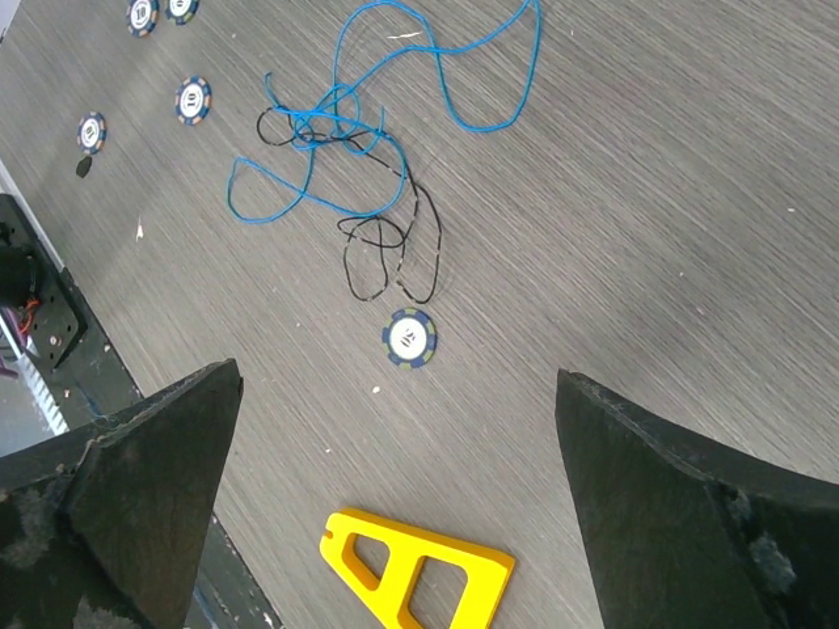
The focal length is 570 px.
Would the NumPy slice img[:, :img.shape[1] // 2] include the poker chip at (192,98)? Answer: yes
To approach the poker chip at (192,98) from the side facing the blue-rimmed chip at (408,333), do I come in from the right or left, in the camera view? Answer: right
